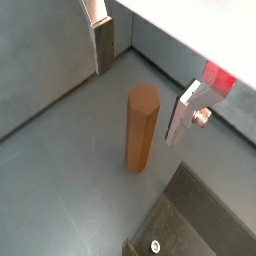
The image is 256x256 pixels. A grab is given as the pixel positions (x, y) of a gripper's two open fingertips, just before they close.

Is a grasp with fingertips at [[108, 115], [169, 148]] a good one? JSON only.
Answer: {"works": true}

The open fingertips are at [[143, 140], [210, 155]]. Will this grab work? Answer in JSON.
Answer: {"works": false, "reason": "finger_hits_object"}

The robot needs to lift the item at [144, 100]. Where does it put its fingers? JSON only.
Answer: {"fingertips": [[117, 117], [164, 128]]}

